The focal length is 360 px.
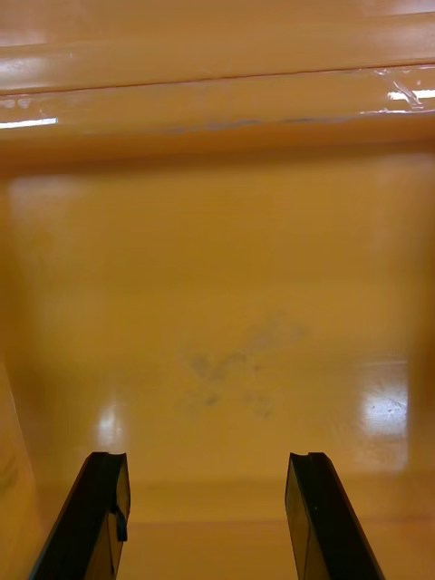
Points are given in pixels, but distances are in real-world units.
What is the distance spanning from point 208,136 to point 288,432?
199 mm

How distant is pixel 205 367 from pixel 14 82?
177mm

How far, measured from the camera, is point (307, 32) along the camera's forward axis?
0.401 feet

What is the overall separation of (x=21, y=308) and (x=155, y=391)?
0.330 ft

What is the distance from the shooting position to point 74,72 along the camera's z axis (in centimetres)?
12.8

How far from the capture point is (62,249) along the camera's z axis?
21.2cm

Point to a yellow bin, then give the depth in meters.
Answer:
(218, 299), 0.219 meters

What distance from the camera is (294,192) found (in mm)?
200

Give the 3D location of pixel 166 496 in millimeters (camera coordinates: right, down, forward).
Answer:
(-33, 155, 266)

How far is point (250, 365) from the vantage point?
23.2 centimetres

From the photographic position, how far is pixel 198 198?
202mm

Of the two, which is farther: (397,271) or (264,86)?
(397,271)

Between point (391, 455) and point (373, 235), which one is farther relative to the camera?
point (391, 455)

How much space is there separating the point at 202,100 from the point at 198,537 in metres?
0.288

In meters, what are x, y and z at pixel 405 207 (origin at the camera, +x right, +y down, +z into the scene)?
(0.111, -0.047, 0.201)

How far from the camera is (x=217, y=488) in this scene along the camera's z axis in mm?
263

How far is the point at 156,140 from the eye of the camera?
14.7 cm

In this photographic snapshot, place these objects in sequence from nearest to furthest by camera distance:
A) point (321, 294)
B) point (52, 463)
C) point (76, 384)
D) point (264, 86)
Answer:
point (264, 86) → point (321, 294) → point (76, 384) → point (52, 463)
